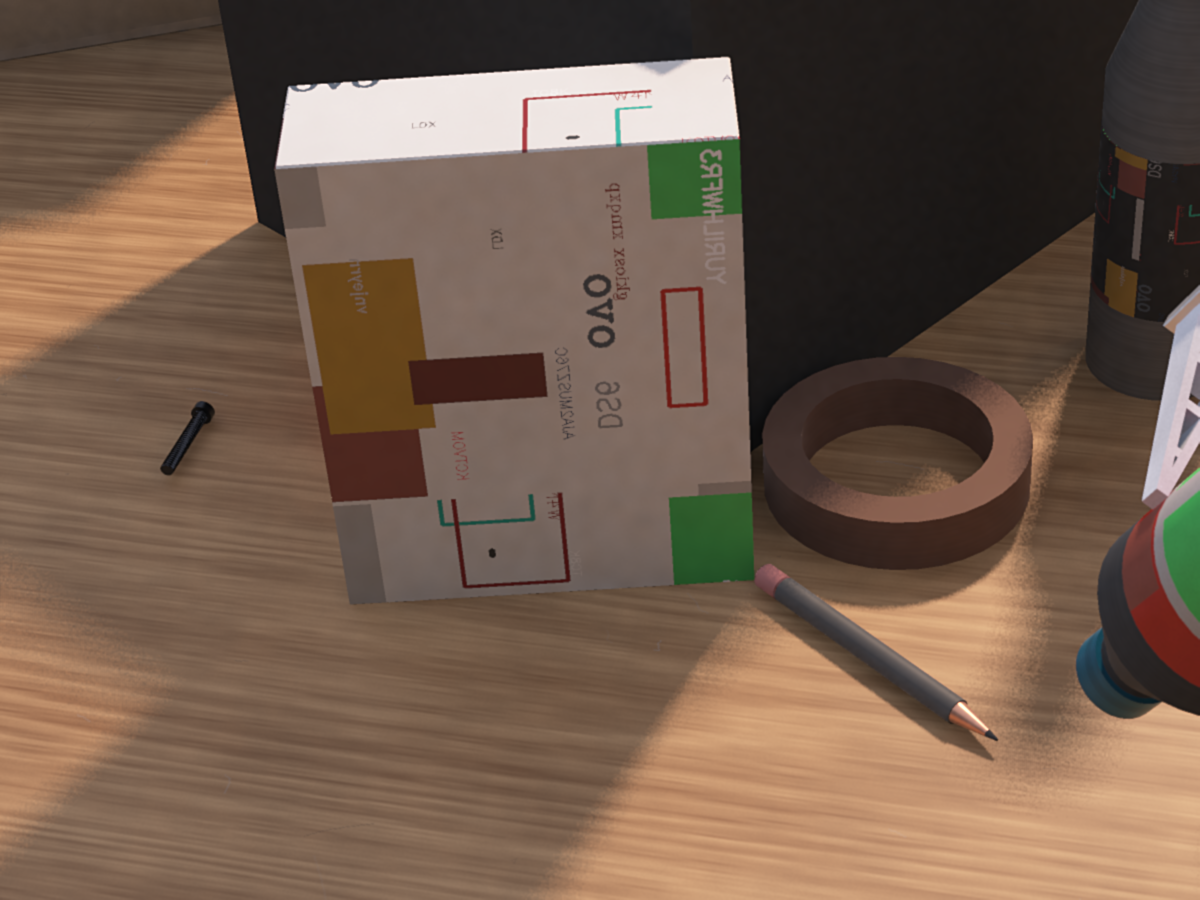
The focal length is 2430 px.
Operator: What is the distance between the pen at x=870, y=650 and the box at x=525, y=326, measured point to point? In meters, please. Roughly is fine. Reply in plain English.
Robot: It comes to 0.17 meters.
Operator: how far away is the pen at x=870, y=650 from the camera in this shot
In meters, please. Roughly is fine. Reply in plain English.
Robot: The camera is 0.89 meters from the pen at x=870, y=650.
Operator: Compared with the box at x=525, y=326, is the bolt at x=188, y=435 closer to the camera? (Y/N)
Robot: N
Operator: Looking at this photo, what's the depth of the spot at pixel x=982, y=324? In meters, please. Roughly is fine. Reply in plain English.
Robot: I'd estimate 1.06 meters.
Operator: Is the spot at pixel x=307, y=429 more than 0.4 meters from where the picture was taken? (Y/N)
Robot: Y
Operator: Taking depth into account, what's the distance between the bolt at x=188, y=435 and the spot at pixel x=307, y=429? In meters, please. Roughly is fine. Reply in plain English.
Robot: 0.05 meters or so.
Operator: For this image, determine the depth of the spot at pixel x=415, y=656. In meters, please. Roughly is fine. Reply in plain English.
Robot: I'd say 0.92 meters.
Operator: Guess how far the spot at pixel x=709, y=479 is from the lens. In meters, please. Roughly is fine. Reply in plain English.
Robot: About 0.91 meters from the camera.
